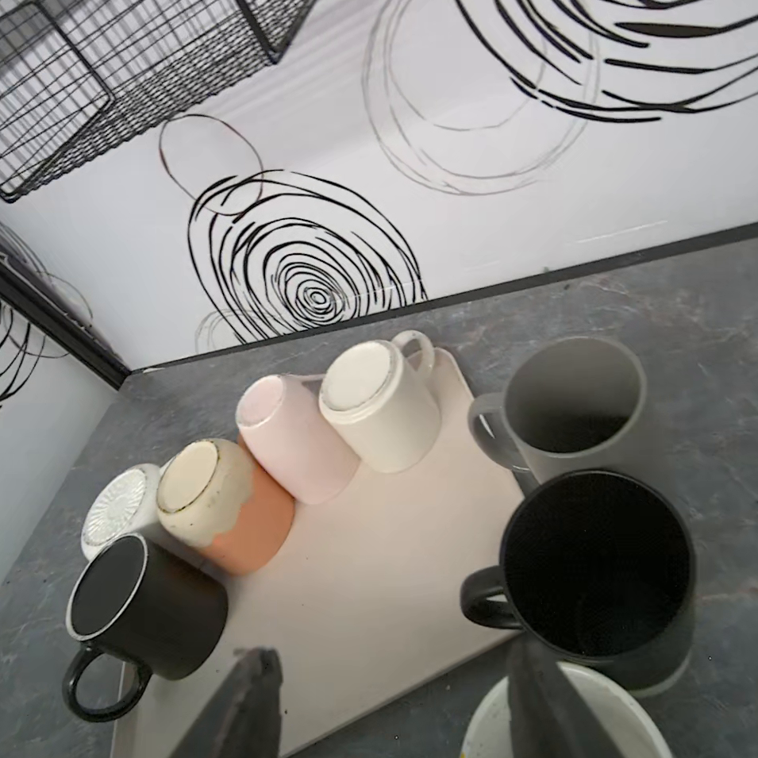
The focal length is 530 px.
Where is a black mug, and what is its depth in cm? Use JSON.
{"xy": [148, 611], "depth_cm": 40.5}
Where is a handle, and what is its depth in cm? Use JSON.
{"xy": [90, 651], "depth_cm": 40.3}
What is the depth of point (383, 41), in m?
0.450
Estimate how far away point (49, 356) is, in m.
0.829
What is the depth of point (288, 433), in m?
0.445
